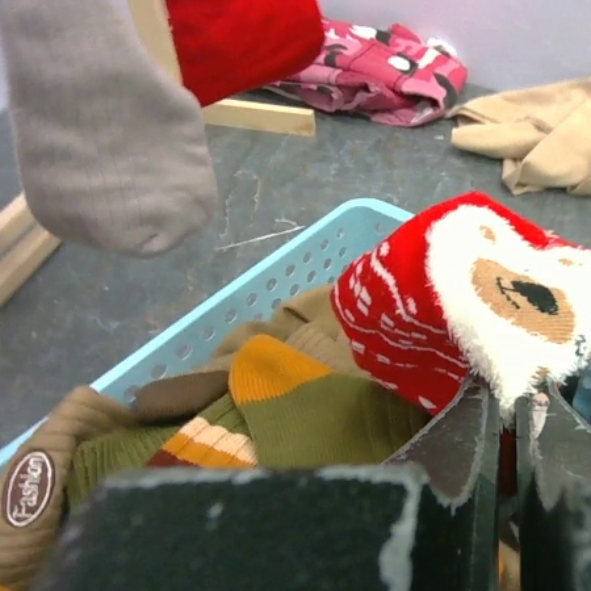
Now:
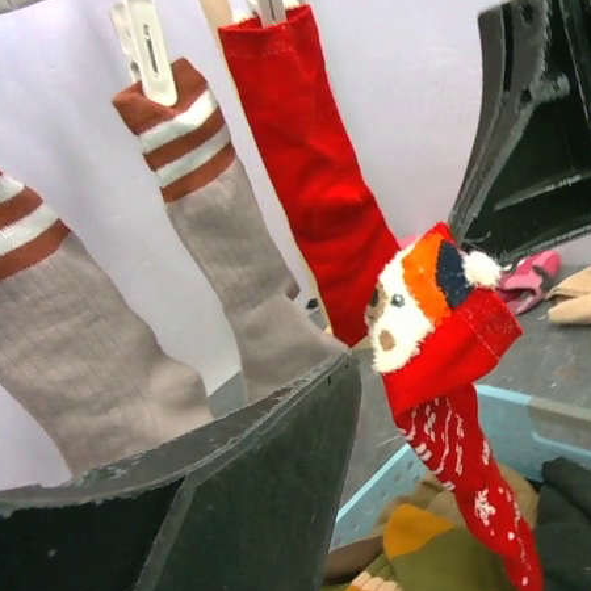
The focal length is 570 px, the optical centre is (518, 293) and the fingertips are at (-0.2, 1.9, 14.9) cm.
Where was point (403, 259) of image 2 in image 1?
out of view
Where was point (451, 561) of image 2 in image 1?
[327, 418]
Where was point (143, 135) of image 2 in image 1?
out of view
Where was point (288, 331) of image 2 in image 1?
[101, 45]
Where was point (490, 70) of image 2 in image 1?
out of view
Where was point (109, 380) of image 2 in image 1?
out of view
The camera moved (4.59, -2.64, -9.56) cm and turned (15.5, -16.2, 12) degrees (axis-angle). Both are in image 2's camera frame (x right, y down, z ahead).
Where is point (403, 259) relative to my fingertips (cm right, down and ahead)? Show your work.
Same point in image 1: out of view, so can't triangulate
Estimated depth ≈ 20.6 cm
Right of the camera = (x - centre x) × depth / focal length = (403 - 518) × 20.6 / 570 = -4.2 cm
Down from the camera = (y - centre y) × depth / focal length = (259 - 293) × 20.6 / 570 = -1.2 cm
From the fingertips = (right, down, depth) - fingertips = (-4.2, -1.2, 20.6) - (-0.2, 1.9, 14.9) = (-4.0, -3.1, 5.7) cm
If I closed now, would that point be between the fingertips? no
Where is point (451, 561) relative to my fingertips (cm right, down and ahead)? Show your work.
Same point in image 1: (327, 418)
Lens distortion: small
With the camera's turn undone = (327, 418) rotated by (-15.5, 16.2, -12) degrees = (532, 607)
Disparity in x = 532 - 451 = 81 px
Pixels from centre = 532 - 518 = 14 px
Depth = (focal length × move right - pixels from centre × move ahead) / disparity = (570 × 4.59 - 14 × (-9.56)) / 81 = (2616.3 - (-133.84)) / 81 = 2750.14 / 81 = 34.0 cm
Right of the camera ≈ -4.1 cm
Down from the camera ≈ 16.1 cm
From the fingertips = (right, down, depth) - fingertips = (-4.1, 16.1, 34.0) - (-0.2, 1.9, 14.9) = (-3.9, 14.2, 19.1) cm
If I closed now, would that point be between the fingertips? no
